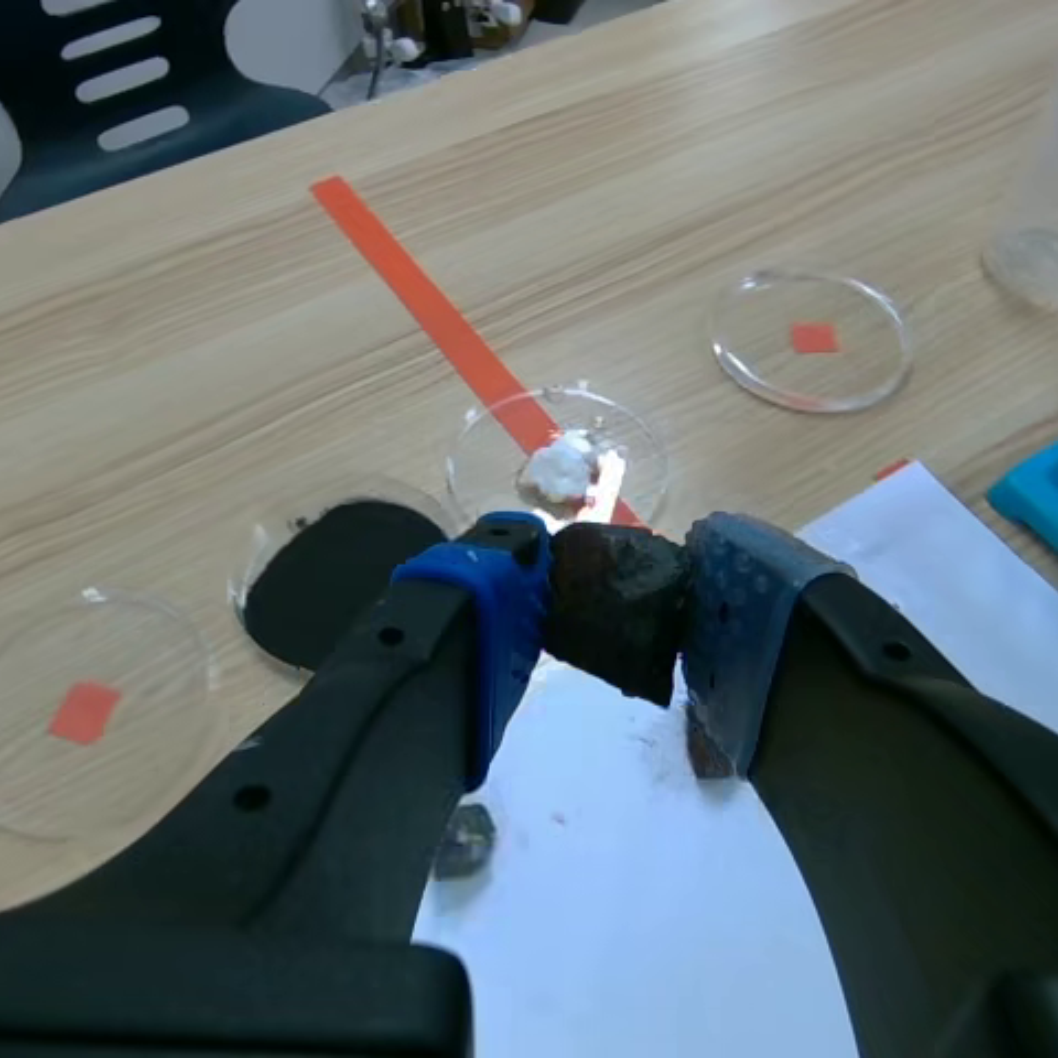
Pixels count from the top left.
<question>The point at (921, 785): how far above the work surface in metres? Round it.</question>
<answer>~0.19 m</answer>
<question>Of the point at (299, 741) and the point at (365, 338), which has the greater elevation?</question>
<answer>The point at (299, 741)</answer>
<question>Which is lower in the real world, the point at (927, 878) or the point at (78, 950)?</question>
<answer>The point at (927, 878)</answer>
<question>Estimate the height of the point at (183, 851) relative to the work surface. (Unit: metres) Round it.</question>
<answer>~0.21 m</answer>
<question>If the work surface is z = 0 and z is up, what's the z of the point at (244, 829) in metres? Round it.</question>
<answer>~0.21 m</answer>
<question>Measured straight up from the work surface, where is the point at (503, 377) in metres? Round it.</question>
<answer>~0.00 m</answer>
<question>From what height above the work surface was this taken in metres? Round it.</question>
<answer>~0.28 m</answer>
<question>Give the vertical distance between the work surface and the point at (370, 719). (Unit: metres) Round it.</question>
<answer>~0.20 m</answer>
